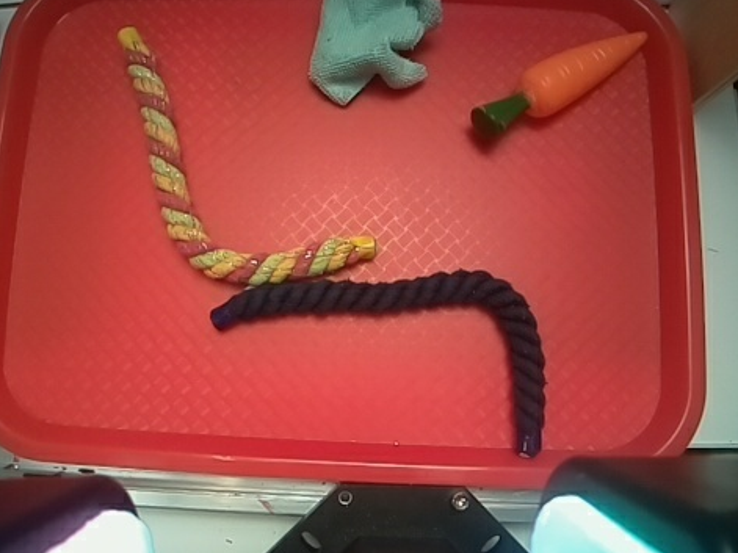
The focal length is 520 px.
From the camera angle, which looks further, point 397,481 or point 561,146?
point 561,146

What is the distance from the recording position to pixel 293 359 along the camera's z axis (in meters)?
0.28

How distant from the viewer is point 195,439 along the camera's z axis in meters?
0.27

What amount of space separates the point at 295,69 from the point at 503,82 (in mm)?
124

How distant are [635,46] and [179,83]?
0.885 feet

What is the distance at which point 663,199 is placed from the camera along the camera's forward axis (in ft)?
1.00

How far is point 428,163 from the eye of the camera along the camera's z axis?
30.7cm

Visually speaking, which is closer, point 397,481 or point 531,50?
point 397,481

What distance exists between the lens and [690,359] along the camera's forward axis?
27.9cm

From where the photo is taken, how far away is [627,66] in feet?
1.07

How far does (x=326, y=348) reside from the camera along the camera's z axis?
0.928 ft

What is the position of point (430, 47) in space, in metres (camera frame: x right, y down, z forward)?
(0.037, -0.137, 0.321)

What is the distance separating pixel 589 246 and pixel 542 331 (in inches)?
2.22

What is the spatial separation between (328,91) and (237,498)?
236 millimetres

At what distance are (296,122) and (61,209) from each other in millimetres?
148

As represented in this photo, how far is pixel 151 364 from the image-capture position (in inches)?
10.89

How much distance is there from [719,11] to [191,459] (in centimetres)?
37.7

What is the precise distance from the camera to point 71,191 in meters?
0.29

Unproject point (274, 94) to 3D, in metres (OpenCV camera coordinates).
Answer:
(-0.056, -0.108, 0.311)

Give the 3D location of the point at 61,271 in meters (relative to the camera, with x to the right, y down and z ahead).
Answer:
(-0.178, -0.004, 0.284)
